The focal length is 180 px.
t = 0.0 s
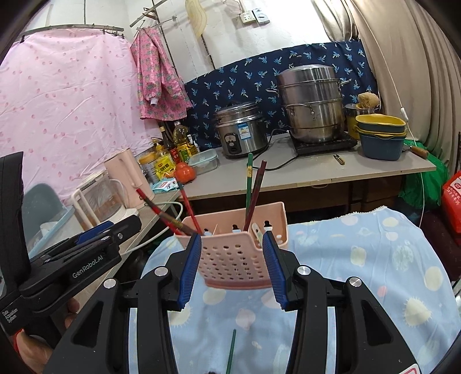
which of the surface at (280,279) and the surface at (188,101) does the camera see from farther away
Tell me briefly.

Farther: the surface at (188,101)

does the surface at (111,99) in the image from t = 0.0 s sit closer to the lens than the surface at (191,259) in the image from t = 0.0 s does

nope

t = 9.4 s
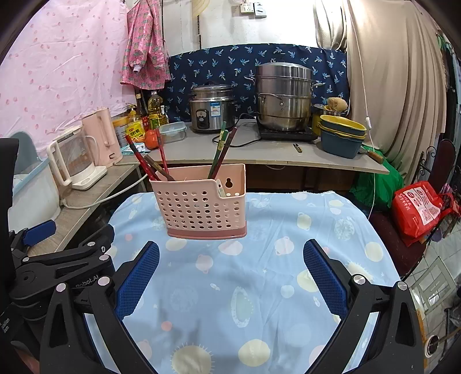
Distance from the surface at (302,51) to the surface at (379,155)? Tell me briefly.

76.0 centimetres

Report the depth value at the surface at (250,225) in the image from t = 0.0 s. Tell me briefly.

Looks like 30.5 centimetres.

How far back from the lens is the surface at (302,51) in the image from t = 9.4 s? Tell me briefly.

77.1 centimetres.

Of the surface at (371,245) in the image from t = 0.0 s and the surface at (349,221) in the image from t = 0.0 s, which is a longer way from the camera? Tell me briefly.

Farther: the surface at (349,221) in the image from t = 0.0 s

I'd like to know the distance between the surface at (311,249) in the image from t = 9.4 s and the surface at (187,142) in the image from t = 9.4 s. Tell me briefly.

Around 83.2 centimetres, point to point.

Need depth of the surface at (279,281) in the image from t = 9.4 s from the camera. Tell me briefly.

About 27.9 centimetres from the camera.

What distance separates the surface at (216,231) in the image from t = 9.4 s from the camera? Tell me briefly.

It's roughly 37.6 centimetres from the lens.

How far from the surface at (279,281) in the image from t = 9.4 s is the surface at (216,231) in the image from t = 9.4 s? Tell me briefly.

Straight line: 16.9 centimetres.

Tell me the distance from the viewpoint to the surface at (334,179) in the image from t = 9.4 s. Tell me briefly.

Roughly 75.5 centimetres from the viewpoint.

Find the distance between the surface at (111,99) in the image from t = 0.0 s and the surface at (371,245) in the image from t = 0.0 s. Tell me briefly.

Roughly 127.2 centimetres in a straight line.

